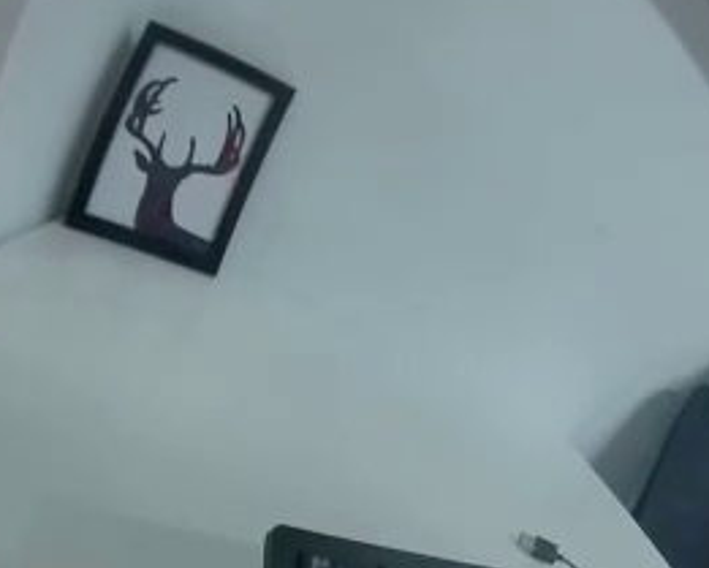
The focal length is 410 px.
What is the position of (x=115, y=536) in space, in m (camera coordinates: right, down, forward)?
(-0.090, 0.086, 0.116)

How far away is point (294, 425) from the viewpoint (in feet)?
0.818

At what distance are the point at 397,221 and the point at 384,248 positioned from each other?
0.110 feet

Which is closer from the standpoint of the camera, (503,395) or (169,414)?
(169,414)

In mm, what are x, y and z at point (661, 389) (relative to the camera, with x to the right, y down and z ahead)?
(580, 157, 662)

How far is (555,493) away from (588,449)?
1.133 feet

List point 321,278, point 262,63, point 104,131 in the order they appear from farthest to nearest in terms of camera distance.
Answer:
point 321,278
point 262,63
point 104,131

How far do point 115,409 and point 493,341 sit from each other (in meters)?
0.485

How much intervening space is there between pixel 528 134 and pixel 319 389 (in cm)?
38.6

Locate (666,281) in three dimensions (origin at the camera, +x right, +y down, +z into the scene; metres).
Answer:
(0.489, -0.037, 0.587)

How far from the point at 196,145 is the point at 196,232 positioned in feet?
0.268

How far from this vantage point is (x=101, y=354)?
212 millimetres

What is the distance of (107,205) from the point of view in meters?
0.360

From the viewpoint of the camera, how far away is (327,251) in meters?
0.473

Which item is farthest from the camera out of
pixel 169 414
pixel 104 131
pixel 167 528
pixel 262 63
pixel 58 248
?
pixel 262 63

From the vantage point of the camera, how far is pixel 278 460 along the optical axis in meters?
0.209

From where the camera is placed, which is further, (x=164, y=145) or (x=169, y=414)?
(x=164, y=145)

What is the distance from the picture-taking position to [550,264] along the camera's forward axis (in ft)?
1.764

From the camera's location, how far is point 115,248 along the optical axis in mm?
357

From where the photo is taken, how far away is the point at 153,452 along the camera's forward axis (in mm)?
166

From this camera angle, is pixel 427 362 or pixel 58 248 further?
pixel 427 362

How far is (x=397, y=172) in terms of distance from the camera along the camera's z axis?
1.526ft

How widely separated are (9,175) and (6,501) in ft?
0.848
